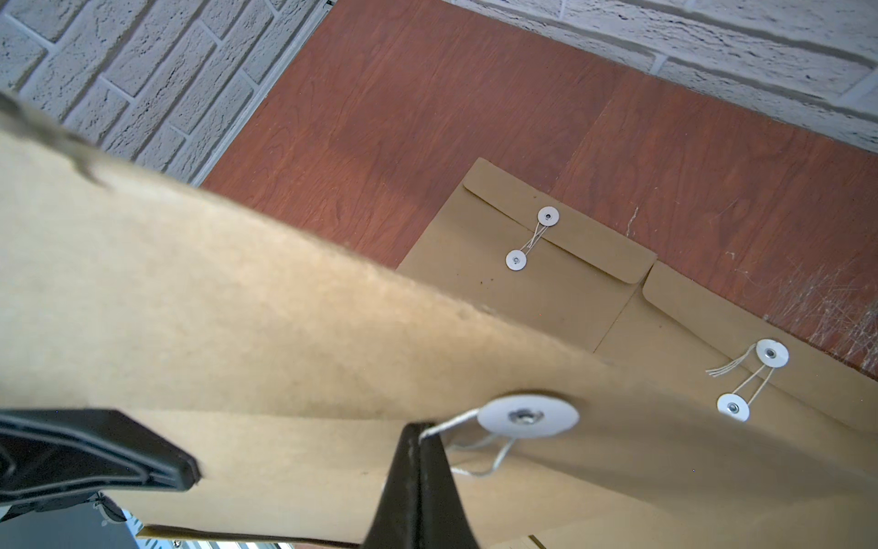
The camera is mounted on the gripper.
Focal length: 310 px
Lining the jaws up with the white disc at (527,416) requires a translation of 1.1in right and 0.7in up.
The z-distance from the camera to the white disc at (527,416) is 3.2in.
